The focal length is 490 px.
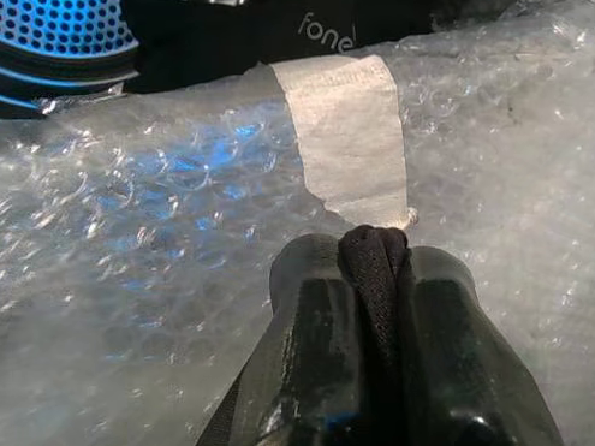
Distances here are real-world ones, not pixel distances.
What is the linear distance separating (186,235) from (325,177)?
0.04 meters

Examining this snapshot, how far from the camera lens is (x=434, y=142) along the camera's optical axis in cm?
14.0

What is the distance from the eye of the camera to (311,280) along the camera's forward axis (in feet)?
0.24

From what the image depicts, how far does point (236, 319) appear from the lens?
4.89 inches

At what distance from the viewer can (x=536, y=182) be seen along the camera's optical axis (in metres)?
0.16

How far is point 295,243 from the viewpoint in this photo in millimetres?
100

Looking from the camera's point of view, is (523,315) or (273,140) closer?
(273,140)

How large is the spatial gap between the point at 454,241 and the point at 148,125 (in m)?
0.09

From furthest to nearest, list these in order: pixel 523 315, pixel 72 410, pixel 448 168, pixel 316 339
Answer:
pixel 523 315 > pixel 448 168 > pixel 72 410 > pixel 316 339

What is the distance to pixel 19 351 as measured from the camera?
11.0 centimetres

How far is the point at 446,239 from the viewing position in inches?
5.78

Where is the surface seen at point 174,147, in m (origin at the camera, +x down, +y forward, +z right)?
(-0.018, 0.118, -0.029)

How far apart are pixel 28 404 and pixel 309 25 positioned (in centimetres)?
22.9

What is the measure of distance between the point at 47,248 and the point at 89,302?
15mm

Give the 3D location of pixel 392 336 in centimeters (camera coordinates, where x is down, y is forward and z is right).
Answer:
(1.7, 7.4, 1.4)

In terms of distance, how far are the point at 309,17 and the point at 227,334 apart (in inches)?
8.18

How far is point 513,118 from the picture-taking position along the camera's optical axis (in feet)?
0.50

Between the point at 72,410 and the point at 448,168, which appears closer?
the point at 72,410

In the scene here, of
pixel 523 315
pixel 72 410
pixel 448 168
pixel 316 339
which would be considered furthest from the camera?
pixel 523 315

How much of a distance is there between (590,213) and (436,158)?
81 mm

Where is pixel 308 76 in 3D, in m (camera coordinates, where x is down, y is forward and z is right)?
(-0.040, 0.134, 0.003)

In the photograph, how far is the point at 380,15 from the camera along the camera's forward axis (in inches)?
10.54
